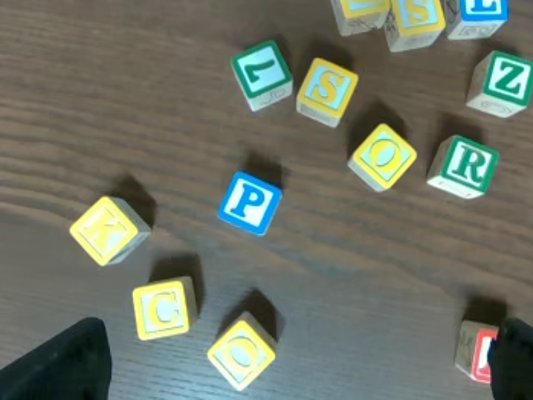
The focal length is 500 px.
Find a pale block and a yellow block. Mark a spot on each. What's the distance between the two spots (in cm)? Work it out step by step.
Pale block: pixel (112, 228), depth ≈ 29.2 cm
Yellow block: pixel (240, 353), depth ≈ 28.5 cm
Gap across the image ≈ 10.4 cm
Depth gap = 29.2 - 28.5 = 0.7 cm
Straight-line distance = √(gap across the image² + depth gap²) = √(10.4² + 0.7²) = 10.4 cm
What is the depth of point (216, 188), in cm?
32.6
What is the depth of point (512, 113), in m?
0.322
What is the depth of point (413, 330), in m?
0.317
